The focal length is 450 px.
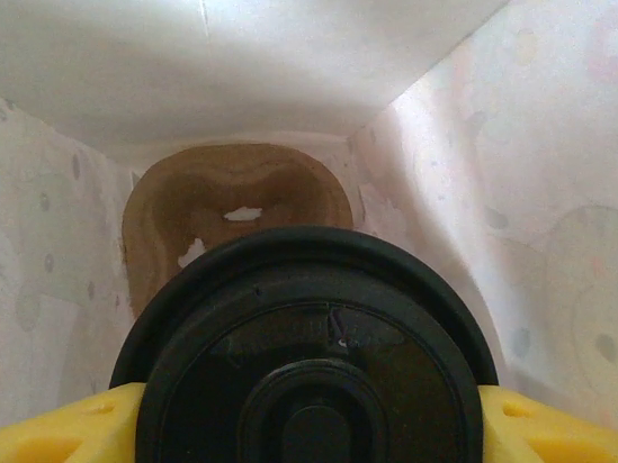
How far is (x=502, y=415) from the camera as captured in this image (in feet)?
0.26

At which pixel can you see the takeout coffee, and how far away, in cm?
(316, 294), 8.1 cm

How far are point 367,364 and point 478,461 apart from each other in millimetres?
27

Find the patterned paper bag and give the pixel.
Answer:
[542, 227]

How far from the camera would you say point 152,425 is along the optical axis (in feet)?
0.26

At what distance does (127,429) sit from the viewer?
78 millimetres

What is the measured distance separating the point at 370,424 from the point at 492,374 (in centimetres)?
3.1

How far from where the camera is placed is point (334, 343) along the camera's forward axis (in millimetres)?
81

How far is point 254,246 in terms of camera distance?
0.302 feet

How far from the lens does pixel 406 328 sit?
8.2cm

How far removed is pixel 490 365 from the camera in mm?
94

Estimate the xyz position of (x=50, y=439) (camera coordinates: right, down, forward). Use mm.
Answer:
(-41, 33, 69)

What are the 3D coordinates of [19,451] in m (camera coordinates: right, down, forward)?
(-0.046, 0.035, 0.069)

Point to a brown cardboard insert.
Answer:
[232, 199]

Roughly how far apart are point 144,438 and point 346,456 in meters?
0.04

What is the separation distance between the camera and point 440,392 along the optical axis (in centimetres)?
8.1
